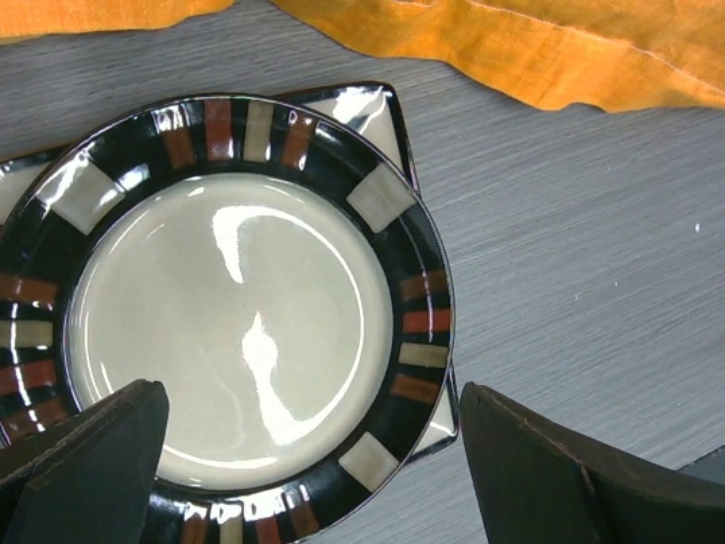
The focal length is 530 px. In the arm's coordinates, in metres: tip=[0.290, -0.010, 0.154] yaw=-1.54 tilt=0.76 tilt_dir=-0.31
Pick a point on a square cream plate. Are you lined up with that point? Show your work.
Square cream plate: pixel (369, 108)
Where the gripper would land if it went straight down: (239, 322)
Gap right in the image ≈ 0.066 m
Gap up in the image ≈ 0.106 m
Image right, in the arm's axes = (cos(yaw), sin(yaw)) = (cos(-1.54), sin(-1.54)) = (0.031, -1.000)
Image up, in the arm's axes = (-sin(yaw), cos(yaw)) = (1.000, 0.031)
Move = gap right · image right + gap up · image up = 0.066 · (0.031, -1.000) + 0.106 · (1.000, 0.031) = (0.108, -0.063) m
Target = tip + move = (0.290, -0.010) + (0.108, -0.063) = (0.398, -0.073) m
Distance to move = √(0.108² + (-0.063)²) = 0.125 m
Lined up (within 0.02 m)? 0.125 ≥ 0.02, so no
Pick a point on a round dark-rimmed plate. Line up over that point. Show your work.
Round dark-rimmed plate: pixel (214, 310)
Where the gripper would land if it went straight down: (239, 322)
Gap right in the image ≈ -0.012 m
Gap up in the image ≈ 0.006 m
Image right, in the arm's axes = (cos(yaw), sin(yaw)) = (cos(-1.54), sin(-1.54)) = (0.031, -1.000)
Image up, in the arm's axes = (-sin(yaw), cos(yaw)) = (1.000, 0.031)
Move = gap right · image right + gap up · image up = -0.012 · (0.031, -1.000) + 0.006 · (1.000, 0.031) = (0.006, 0.012) m
Target = tip + move = (0.290, -0.010) + (0.006, 0.012) = (0.296, 0.002) m
Distance to move = √(0.006² + 0.012²) = 0.013 m
Lined up before the move (within 0.02 m)? 0.013 < 0.02, so yes
